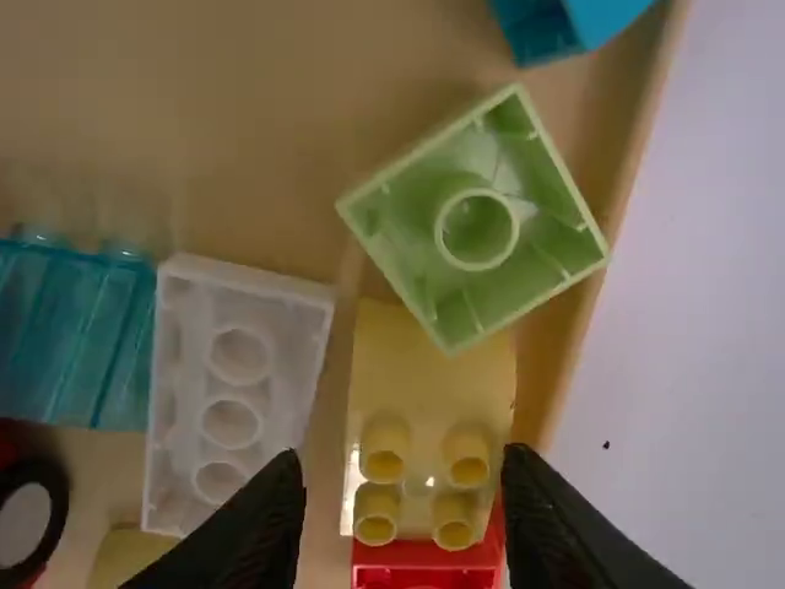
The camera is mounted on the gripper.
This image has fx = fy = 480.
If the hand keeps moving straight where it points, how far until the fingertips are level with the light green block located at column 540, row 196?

0.8 cm

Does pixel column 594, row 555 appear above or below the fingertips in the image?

Below

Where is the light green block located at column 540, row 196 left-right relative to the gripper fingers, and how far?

Right: 2.2 cm

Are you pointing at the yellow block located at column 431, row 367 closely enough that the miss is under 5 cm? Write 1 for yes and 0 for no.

1

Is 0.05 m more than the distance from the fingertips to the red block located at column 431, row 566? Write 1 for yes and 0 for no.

1

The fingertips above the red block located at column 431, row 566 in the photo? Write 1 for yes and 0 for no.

1

